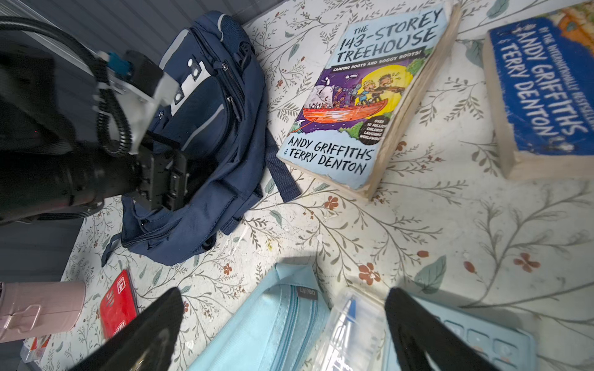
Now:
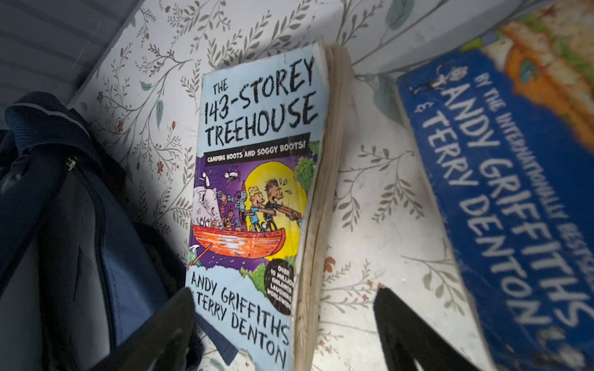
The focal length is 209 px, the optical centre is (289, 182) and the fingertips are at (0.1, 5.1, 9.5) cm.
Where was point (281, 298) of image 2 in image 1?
[372, 137]
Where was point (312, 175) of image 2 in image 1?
[421, 65]
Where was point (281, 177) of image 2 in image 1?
[395, 72]
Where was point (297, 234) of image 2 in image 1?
[398, 99]
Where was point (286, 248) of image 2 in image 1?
[385, 108]
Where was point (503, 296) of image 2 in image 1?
[532, 125]
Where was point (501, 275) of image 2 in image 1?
[532, 116]
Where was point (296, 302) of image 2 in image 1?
[384, 136]
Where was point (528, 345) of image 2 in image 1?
[542, 143]
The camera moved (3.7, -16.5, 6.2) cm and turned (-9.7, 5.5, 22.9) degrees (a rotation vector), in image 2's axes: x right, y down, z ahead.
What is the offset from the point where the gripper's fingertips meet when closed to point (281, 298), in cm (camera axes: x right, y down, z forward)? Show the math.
In image 1: (372, 137)
Lens distortion: small
Without the rotation = (372, 137) rotated by (9.7, -5.5, -22.9) degrees = (323, 74)
Parallax in y = 74 - 298 = -224 px
Pixels from centre = 74 - 182 = -108 px
Depth = (focal length * move down - pixels from centre * move ahead) / parallax = (209 * (-16.5) - (-108) * 6.2) / (-224) = (-3448.5 - (-669.6)) / (-224) = -2778.9 / (-224) = 12.4 cm
Right of the camera ~ -0.5 cm
Down from the camera ~ 6.4 cm
From the fingertips = (right, down, depth) - fingertips = (-0.5, 6.4, 12.4) - (0.1, 5.1, 9.5) = (-0.6, 1.3, 2.9) cm
If I closed now, would that point be between the fingertips? no
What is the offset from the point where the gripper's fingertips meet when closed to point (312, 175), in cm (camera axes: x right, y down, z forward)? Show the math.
In image 1: (421, 65)
Lens distortion: small
Without the rotation = (421, 65) rotated by (9.7, -5.5, -22.9) degrees = (344, -24)
Parallax in y = -24 - 175 = -199 px
Pixels from centre = -24 - 182 = -206 px
Depth = (focal length * move down - pixels from centre * move ahead) / parallax = (209 * (-16.5) - (-206) * 6.2) / (-199) = (-3448.5 - (-1277.2)) / (-199) = -2171.3 / (-199) = 10.9 cm
Right of the camera = (x - centre x) * depth / focal length = (312 - 289) * 10.9 / 209 = 1.2 cm
Down from the camera = (y - centre y) * depth / focal length = (175 - 182) * 10.9 / 209 = -0.4 cm
From the fingertips = (right, down, depth) - fingertips = (1.2, -0.4, 10.9) - (0.1, 5.1, 9.5) = (1.1, -5.5, 1.4) cm
If I closed now, would that point be between the fingertips? no
